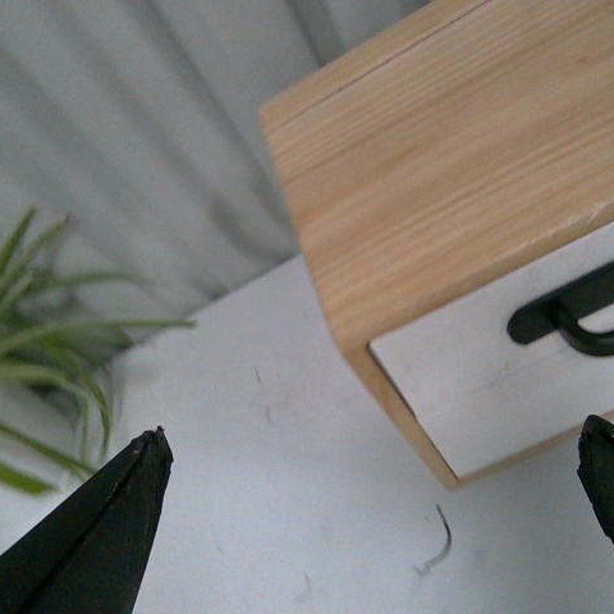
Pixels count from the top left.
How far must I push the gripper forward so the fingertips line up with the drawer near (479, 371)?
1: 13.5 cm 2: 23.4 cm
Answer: 1
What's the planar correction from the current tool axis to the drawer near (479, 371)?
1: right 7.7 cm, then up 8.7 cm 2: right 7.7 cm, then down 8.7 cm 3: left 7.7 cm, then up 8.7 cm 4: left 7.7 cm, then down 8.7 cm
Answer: 2
